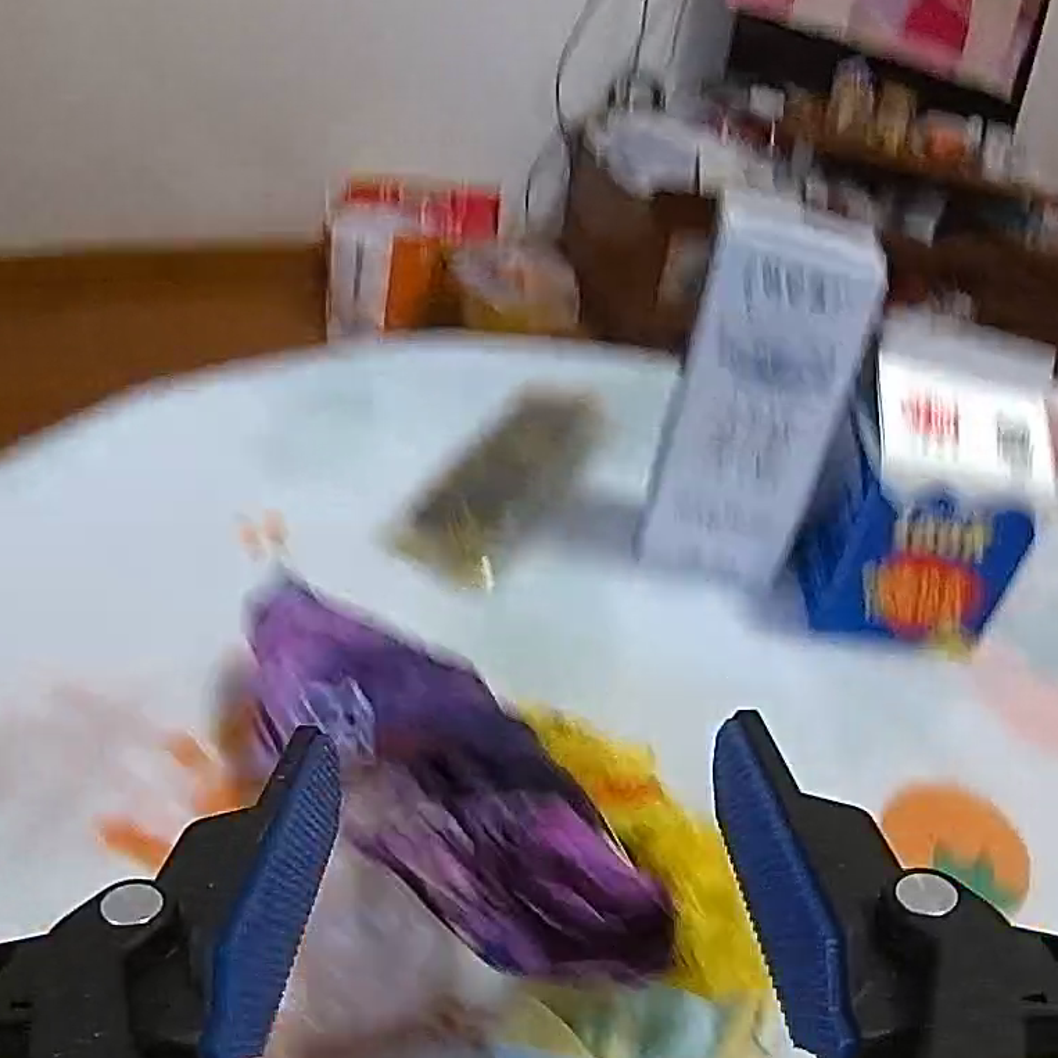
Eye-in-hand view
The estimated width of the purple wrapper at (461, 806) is 4.1 centimetres.
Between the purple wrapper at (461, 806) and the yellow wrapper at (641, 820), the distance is 3.4 centimetres.
